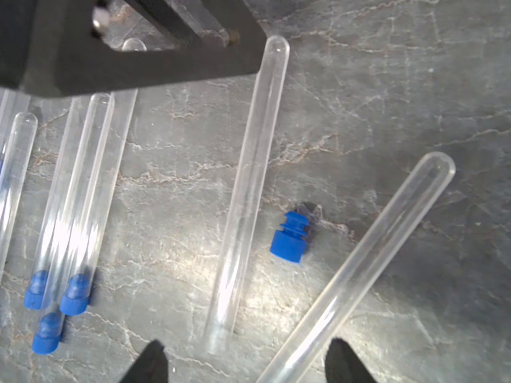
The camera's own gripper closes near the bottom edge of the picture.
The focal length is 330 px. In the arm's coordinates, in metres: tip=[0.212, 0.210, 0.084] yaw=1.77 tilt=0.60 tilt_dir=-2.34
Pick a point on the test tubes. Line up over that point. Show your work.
Test tubes: at (249, 193)
Going straight down, the gripper lands at: (300, 287)
Offset right in the image ≈ -0.026 m
Offset up in the image ≈ 0.042 m
Image right, in the arm's axes = (cos(yaw), sin(yaw)) = (cos(1.77), sin(1.77)) = (-0.198, 0.980)
Image up, in the arm's axes = (-sin(yaw), cos(yaw)) = (-0.980, -0.198)
Move = offset right · image right + offset up · image up = -0.026 · (-0.198, 0.980) + 0.042 · (-0.980, -0.198) = (-0.036, -0.034) m
Goal = tip + move = (0.212, 0.210) + (-0.036, -0.034) = (0.176, 0.176) m
Distance to move = √((-0.036)² + (-0.034)²) = 0.050 m
Lined up already (within 0.02 m)? 0.050 ≥ 0.02, so no
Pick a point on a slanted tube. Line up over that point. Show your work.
Slanted tube: at (353, 290)
Going straight down, the gripper lands at: (300, 287)
Offset right in the image ≈ 0.025 m
Offset up in the image ≈ 0.001 m
Image right, in the arm's axes = (cos(yaw), sin(yaw)) = (cos(1.77), sin(1.77)) = (-0.198, 0.980)
Image up, in the arm's axes = (-sin(yaw), cos(yaw)) = (-0.980, -0.198)
Move = offset right · image right + offset up · image up = 0.025 · (-0.198, 0.980) + 0.001 · (-0.980, -0.198) = (-0.006, 0.024) m
Goal = tip + move = (0.212, 0.210) + (-0.006, 0.024) = (0.206, 0.234) m
Distance to move = √((-0.006)² + 0.024²) = 0.025 m
Lined up already (within 0.02 m)? 0.025 ≥ 0.02, so no
